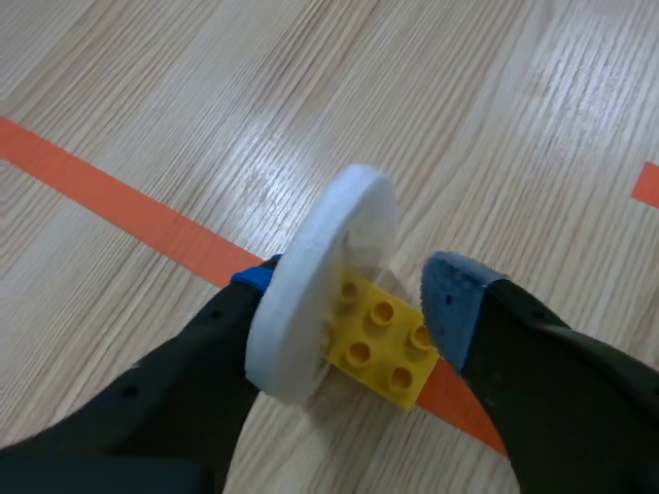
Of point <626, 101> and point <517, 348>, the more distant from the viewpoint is point <626, 101>.
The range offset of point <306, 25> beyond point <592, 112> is 1.7 in.
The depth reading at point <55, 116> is 9.4 in.
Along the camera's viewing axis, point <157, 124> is 8.9 in out.
